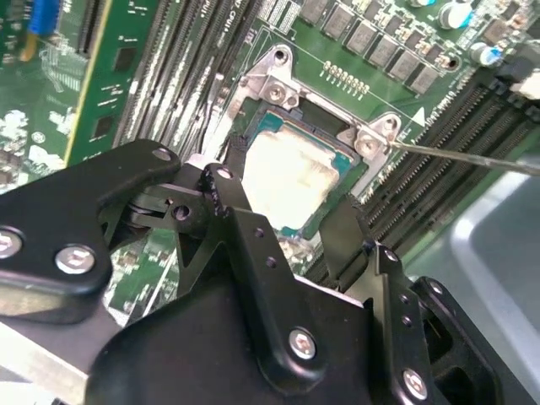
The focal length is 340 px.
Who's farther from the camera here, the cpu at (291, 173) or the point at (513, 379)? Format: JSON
{"value": "cpu at (291, 173)"}
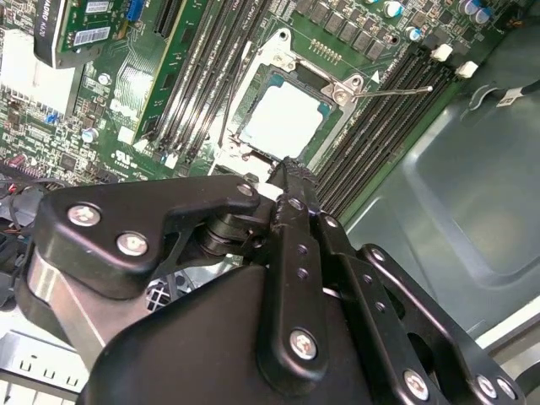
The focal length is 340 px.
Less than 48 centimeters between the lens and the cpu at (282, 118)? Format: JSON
{"value": true}
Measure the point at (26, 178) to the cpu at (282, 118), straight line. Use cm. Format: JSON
{"value_cm": 21.1}
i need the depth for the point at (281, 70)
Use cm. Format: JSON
{"value_cm": 21.7}
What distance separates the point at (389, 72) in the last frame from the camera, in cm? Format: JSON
{"value_cm": 21.7}
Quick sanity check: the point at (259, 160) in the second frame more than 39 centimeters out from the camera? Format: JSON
{"value": false}
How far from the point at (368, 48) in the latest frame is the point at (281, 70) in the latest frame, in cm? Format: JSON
{"value_cm": 5.6}
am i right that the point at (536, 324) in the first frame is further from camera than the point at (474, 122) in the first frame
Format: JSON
{"value": false}
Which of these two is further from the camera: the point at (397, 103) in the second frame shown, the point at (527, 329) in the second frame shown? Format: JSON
{"value": "point at (397, 103) in the second frame shown"}
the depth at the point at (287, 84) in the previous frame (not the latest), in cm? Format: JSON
{"value_cm": 13.8}
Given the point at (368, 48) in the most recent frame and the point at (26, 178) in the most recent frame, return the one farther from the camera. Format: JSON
{"value": "point at (26, 178) in the most recent frame"}
